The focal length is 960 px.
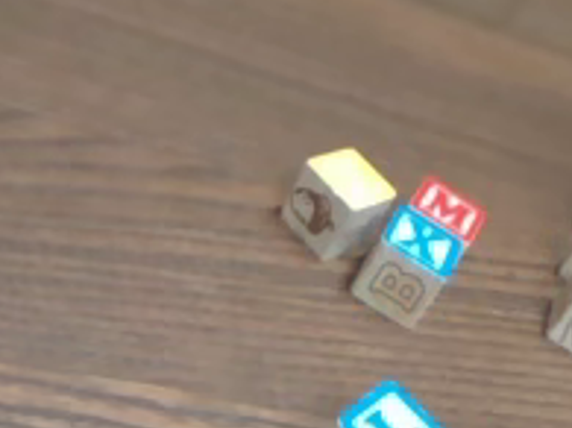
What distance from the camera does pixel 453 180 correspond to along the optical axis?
481 mm

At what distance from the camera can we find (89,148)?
38.6cm

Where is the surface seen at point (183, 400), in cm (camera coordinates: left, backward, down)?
(3.0, -31.6, 5.7)

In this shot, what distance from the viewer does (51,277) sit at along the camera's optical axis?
33.1 centimetres

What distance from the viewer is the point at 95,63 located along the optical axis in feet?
1.405

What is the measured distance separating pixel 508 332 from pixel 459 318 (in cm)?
2.5

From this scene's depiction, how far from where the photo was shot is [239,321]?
0.350 m

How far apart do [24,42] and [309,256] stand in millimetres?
151

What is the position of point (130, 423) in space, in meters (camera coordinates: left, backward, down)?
(0.044, -0.303, 0.061)

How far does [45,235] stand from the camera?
1.128 ft

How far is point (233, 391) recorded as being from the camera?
1.069ft

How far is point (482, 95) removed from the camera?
564mm

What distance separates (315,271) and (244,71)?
5.14 inches

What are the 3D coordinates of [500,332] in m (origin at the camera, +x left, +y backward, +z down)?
(-0.092, -0.405, 0.050)

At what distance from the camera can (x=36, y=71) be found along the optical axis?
1.331ft
